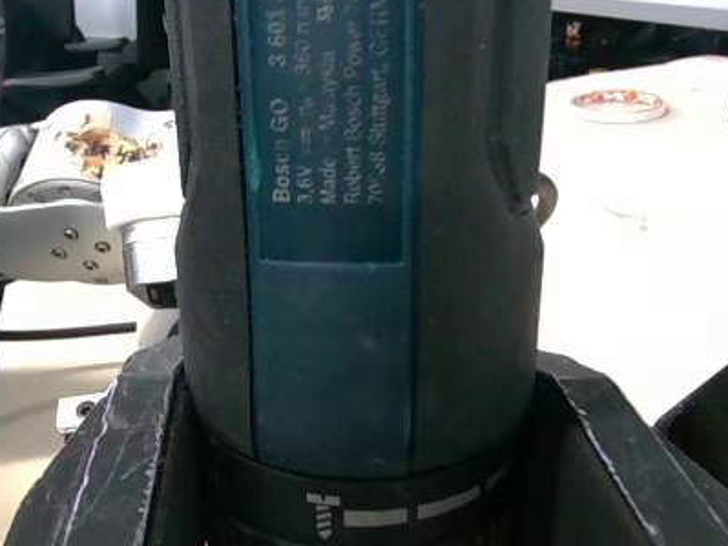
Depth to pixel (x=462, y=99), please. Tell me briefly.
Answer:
Looks like 6.1 centimeters.
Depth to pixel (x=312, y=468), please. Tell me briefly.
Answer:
Looks like 6.8 centimeters.
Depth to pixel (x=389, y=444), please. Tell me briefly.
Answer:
Looks like 6.6 centimeters.
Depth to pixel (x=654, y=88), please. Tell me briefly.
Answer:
Looks like 77.3 centimeters.
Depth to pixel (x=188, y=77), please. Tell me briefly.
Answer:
Looks like 6.3 centimeters.
